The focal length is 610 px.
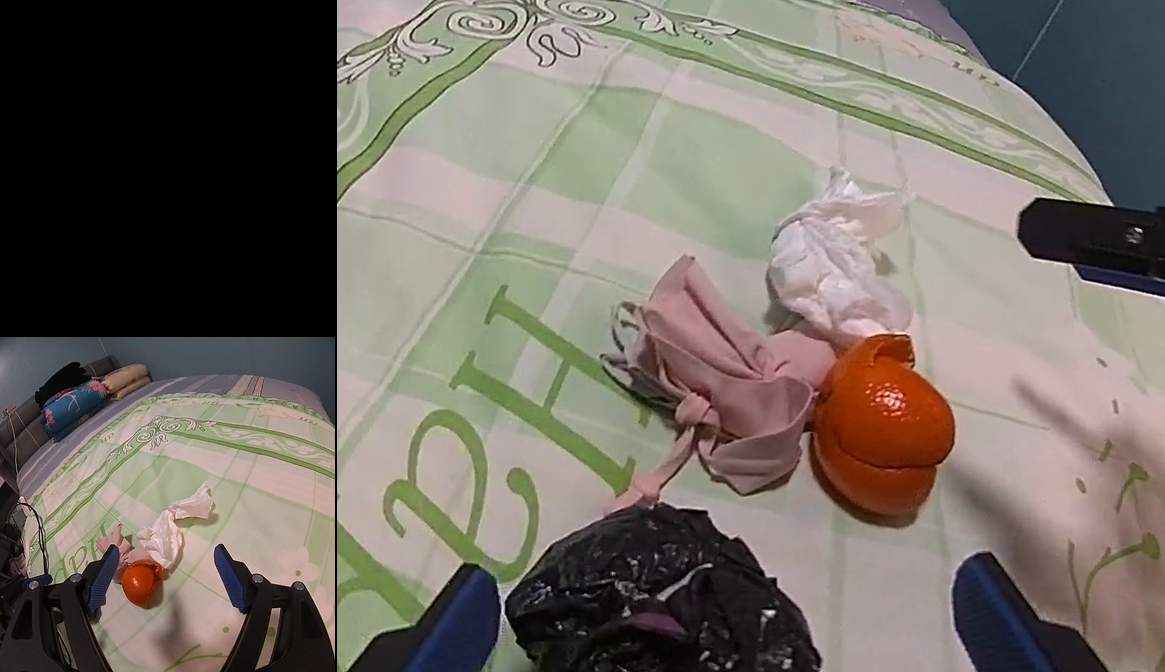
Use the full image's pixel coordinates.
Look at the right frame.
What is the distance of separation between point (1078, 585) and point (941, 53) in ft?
2.000

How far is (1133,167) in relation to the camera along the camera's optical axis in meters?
1.015

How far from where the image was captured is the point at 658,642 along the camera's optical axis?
11.7cm

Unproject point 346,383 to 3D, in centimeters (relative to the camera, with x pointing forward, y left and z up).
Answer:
(17.8, 14.0, -1.3)

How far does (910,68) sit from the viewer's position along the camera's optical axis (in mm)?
547

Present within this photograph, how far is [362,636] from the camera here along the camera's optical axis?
0.403ft

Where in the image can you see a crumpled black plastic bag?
(665, 634)

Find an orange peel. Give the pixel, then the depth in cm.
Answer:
(883,431), 19.5 cm

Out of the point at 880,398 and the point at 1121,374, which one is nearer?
the point at 880,398

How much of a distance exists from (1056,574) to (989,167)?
339mm

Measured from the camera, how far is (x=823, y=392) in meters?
0.215

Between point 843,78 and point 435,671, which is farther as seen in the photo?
point 843,78

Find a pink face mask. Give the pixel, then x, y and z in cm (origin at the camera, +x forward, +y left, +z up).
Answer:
(725,387), at (20.2, 0.8, -1.7)

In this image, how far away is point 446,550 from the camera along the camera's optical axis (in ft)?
0.501

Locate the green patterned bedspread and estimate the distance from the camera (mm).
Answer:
(348, 282), 210 mm

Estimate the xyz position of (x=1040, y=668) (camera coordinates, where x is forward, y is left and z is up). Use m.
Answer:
(0.077, -0.046, -0.051)

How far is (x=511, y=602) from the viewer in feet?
0.442

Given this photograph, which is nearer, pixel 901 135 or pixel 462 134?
pixel 462 134

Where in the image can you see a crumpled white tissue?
(836, 268)

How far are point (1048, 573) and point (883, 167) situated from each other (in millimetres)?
288

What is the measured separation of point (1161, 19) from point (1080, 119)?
333 mm

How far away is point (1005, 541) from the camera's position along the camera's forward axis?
0.220 meters
